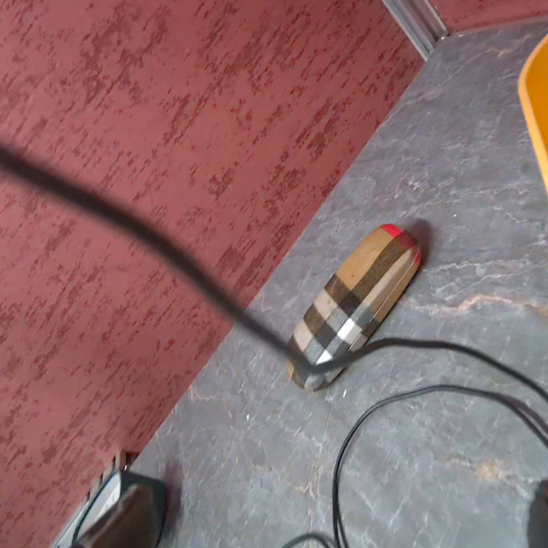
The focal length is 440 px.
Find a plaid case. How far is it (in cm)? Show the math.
Position in the image: (350, 309)
Endpoints: (311, 362), (405, 232)
Apparent size = sqrt((405 - 311)^2 + (362 - 232)^2) = 160 px
Actual size: about 13.2 cm
Distance = focal length * actual size / apparent size = 440 * 13.2 / 160 = 36.3 cm
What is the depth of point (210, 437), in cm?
48.7
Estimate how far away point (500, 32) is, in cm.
49.5
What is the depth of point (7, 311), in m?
0.53
